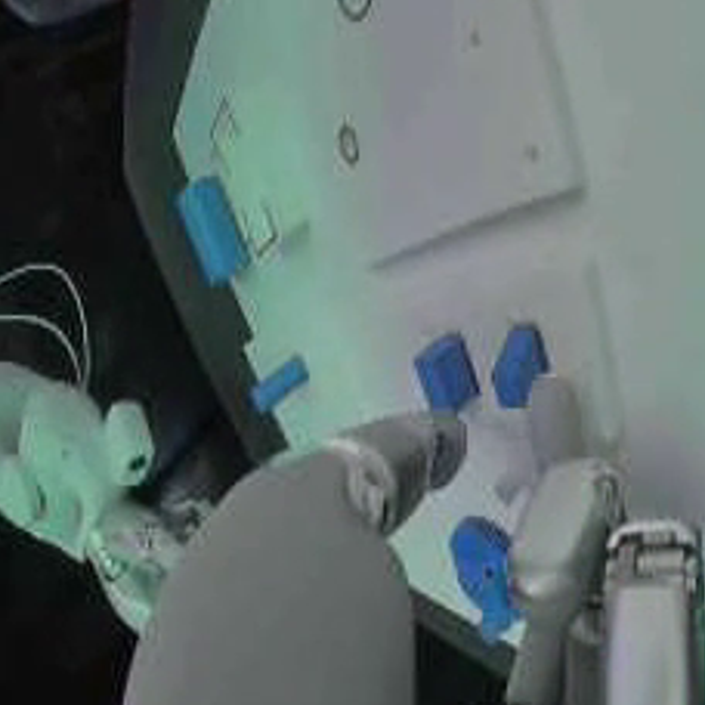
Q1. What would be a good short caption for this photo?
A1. Robot hand over blue blocks

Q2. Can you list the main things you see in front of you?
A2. I see several blue objects on a pale table, a raised flat panel, grey robot fingers and a white cable.

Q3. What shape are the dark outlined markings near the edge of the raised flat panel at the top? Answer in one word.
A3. Circles

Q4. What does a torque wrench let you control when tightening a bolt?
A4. How much torque is applied

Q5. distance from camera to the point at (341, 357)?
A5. 26.2cm.

